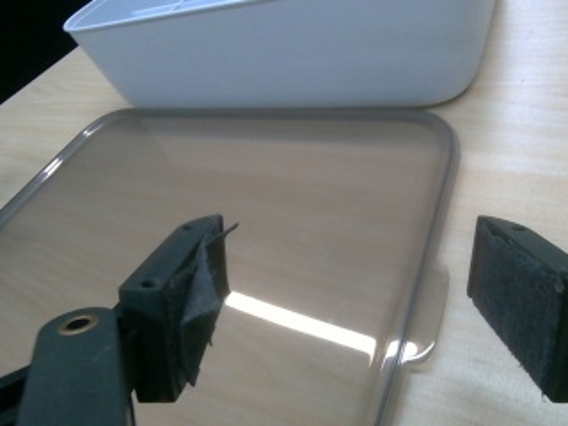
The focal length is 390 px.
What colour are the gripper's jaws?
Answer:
The gripper's jaws are black.
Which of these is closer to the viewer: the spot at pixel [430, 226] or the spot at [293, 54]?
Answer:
spot at pixel [430, 226]
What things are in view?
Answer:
Gripper jaws, a see-through lid, a plastic container, a table
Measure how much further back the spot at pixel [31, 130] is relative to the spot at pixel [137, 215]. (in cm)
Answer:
14.2
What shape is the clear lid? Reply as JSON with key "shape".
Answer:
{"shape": "rectangle with rounded corners"}
